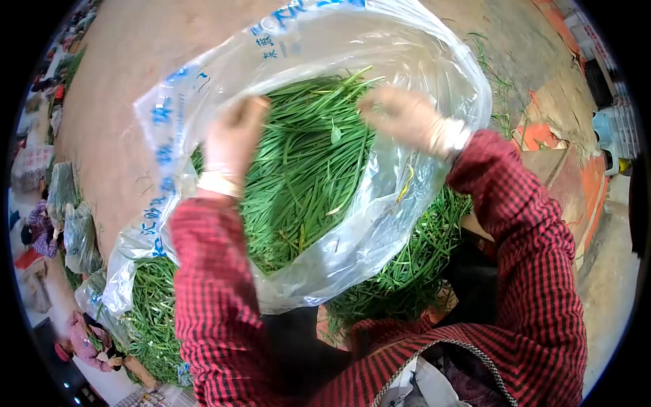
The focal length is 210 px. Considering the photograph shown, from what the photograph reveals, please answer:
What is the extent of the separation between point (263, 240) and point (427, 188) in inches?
13.62

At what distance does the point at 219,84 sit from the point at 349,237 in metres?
0.378

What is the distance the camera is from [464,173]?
8.13 inches

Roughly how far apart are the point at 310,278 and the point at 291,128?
301 mm

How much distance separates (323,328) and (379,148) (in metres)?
0.632

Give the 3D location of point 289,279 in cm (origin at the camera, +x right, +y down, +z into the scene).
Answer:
(-8.1, 15.0, 40.7)

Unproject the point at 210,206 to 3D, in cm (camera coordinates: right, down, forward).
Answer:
(-11.8, 0.0, 18.4)

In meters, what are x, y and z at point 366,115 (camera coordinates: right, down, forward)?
(0.055, -0.131, 0.278)

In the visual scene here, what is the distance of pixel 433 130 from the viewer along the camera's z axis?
22.9 cm

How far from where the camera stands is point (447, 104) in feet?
0.856

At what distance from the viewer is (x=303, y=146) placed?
16.26 inches

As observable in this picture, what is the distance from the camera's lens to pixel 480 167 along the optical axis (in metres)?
0.197

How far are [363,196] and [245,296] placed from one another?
268 millimetres

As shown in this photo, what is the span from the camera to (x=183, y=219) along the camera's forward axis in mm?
180

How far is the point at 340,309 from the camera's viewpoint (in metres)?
0.640

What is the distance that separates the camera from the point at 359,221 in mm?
366

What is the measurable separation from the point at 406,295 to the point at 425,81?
0.517 metres

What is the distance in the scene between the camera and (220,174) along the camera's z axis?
8.14 inches
